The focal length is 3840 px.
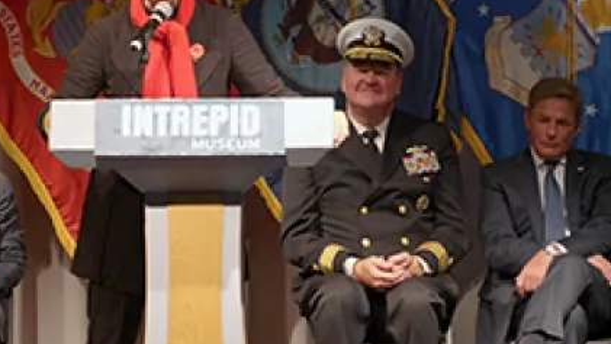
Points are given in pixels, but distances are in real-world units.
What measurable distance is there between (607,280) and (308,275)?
0.90 m

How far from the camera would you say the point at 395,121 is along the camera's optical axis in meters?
11.8

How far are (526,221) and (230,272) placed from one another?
3371mm

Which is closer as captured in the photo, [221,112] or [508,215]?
[221,112]

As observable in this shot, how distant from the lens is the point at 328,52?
1338cm

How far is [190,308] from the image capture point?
859cm

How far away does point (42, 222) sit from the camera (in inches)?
558

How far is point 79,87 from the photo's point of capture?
32.5ft

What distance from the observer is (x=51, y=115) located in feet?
27.7

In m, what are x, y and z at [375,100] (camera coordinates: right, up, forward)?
(0.21, 0.22, 11.72)

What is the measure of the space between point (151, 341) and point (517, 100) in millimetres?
4777

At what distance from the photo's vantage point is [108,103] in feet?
27.4

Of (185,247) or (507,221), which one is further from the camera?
(507,221)

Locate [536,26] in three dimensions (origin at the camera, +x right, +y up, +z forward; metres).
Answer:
(0.79, 0.50, 13.27)

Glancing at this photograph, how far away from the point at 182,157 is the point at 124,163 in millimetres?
149

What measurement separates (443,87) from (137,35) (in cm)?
347

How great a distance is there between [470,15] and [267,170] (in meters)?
4.78

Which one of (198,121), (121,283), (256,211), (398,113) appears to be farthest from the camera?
(256,211)

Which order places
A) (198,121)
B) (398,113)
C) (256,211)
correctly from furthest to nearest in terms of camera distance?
(256,211) > (398,113) > (198,121)

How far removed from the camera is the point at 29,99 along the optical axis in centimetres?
1338

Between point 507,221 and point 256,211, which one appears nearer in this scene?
point 507,221

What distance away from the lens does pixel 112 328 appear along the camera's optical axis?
32.4 ft

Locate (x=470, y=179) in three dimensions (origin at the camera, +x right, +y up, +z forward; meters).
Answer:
(0.60, -0.03, 14.01)
